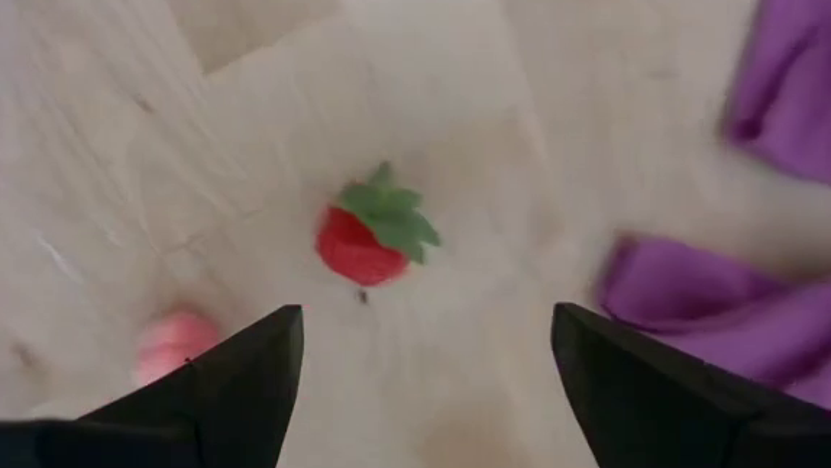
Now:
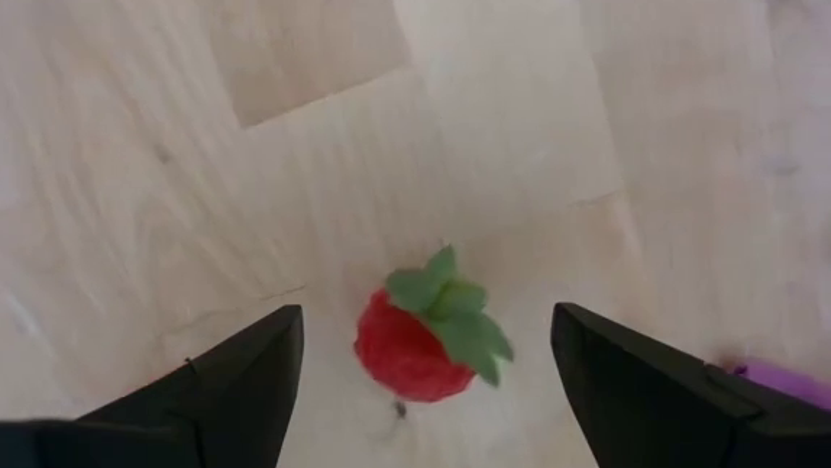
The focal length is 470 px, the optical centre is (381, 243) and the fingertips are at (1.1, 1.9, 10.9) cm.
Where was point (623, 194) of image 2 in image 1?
[529, 108]
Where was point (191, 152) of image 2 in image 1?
[165, 98]
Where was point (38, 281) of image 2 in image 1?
[56, 219]
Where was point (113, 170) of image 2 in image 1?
[102, 119]
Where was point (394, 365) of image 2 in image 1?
[351, 261]
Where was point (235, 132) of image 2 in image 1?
[199, 79]
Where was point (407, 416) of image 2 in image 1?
[368, 300]
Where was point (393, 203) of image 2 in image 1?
[337, 129]
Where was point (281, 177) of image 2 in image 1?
[242, 114]
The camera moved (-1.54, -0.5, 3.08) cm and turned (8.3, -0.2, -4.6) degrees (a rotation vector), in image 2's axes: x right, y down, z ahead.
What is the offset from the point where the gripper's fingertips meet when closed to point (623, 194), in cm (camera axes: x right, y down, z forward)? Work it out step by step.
Match in image 1: (529, 108)
Lens distortion: small
With the camera's turn undone = (529, 108) rotated by (-8.3, 0.2, 4.6) degrees = (534, 191)
Shift in x = 534 - 623 = -89 px
Pixels from centre = 534 - 381 = 153 px
Depth = (focal length · move right - pixels from centre · move ahead) / shift = (470 · (-1.54) - 153 · 3.08) / (-89) = (-723.8 - 471.24) / (-89) = -1195.04 / (-89) = 13.4 cm
Right of the camera = (x - centre x) · depth / focal length = (623 - 381) · 13.4 / 470 = 6.9 cm
Down from the camera = (y - centre y) · depth / focal length = (194 - 243) · 13.4 / 470 = -1.4 cm
From the fingertips = (right, down, depth) - fingertips = (6.9, -1.4, 13.4) - (1.1, 1.9, 10.9) = (5.8, -3.3, 2.5) cm
Between the fingers? no
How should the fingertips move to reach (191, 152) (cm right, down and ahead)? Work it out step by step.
Match in image 1: (165, 98)
Lens distortion: small
With the camera's turn undone = (165, 98) rotated by (-8.3, 0.2, 4.6) degrees = (184, 154)
Shift in x = 184 - 191 = -7 px, too small to triangulate
Estimated depth ≈ 12.7 cm
Right of the camera = (x - centre x) · depth / focal length = (191 - 381) · 12.7 / 470 = -5.1 cm
Down from the camera = (y - centre y) · depth / focal length = (152 - 243) · 12.7 / 470 = -2.5 cm
From the fingertips = (right, down, depth) - fingertips = (-5.1, -2.5, 12.7) - (1.1, 1.9, 10.9) = (-6.2, -4.4, 1.8) cm
Between the fingers? no
